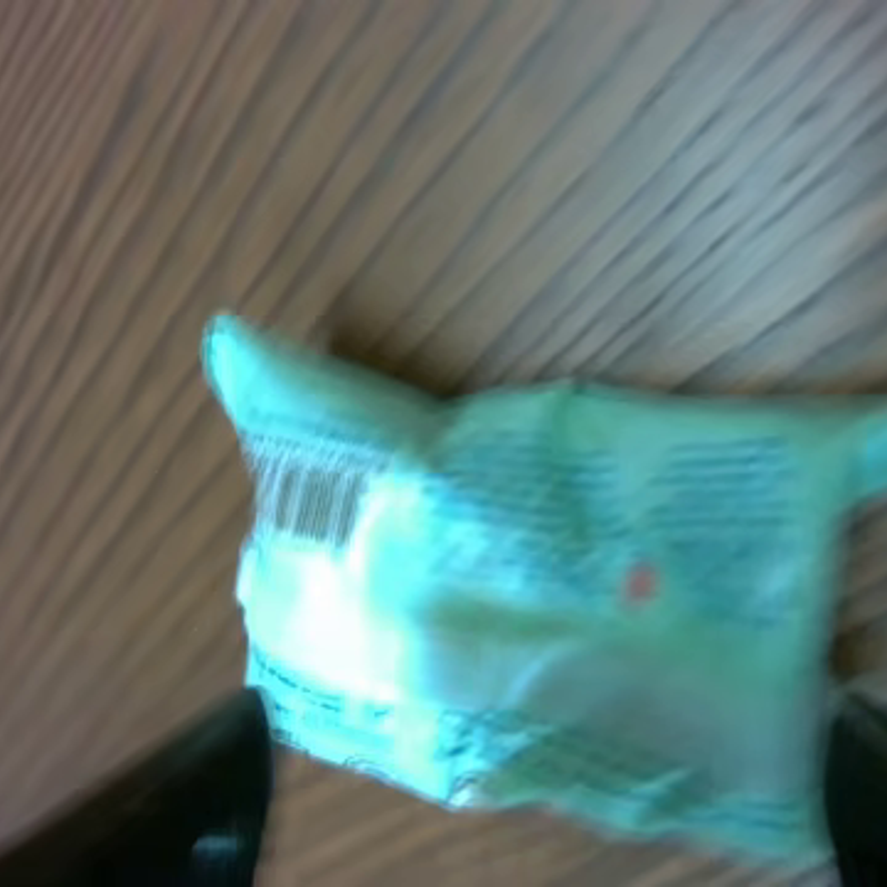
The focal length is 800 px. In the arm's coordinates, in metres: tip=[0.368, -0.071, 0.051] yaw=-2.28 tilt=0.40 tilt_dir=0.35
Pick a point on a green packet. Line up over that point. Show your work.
Green packet: at (543, 553)
Going straight down, the gripper lands at: (618, 617)
Gap right in the image ~ -0.011 m
Gap up in the image ~ 0.010 m
Image right, in the arm's axes = (cos(yaw), sin(yaw)) = (cos(-2.28), sin(-2.28)) = (-0.651, -0.759)
Image up, in the arm's axes = (-sin(yaw), cos(yaw)) = (0.759, -0.651)
Move = gap right * image right + gap up * image up = -0.011 * (-0.651, -0.759) + 0.010 * (0.759, -0.651) = (0.015, 0.002) m
Goal = tip + move = (0.368, -0.071) + (0.015, 0.002) = (0.383, -0.069) m
Distance to move = sqrt(0.015**2 + 0.002**2) = 0.015 m
Lined up already (within 0.02 m)? 0.015 < 0.02, so yes
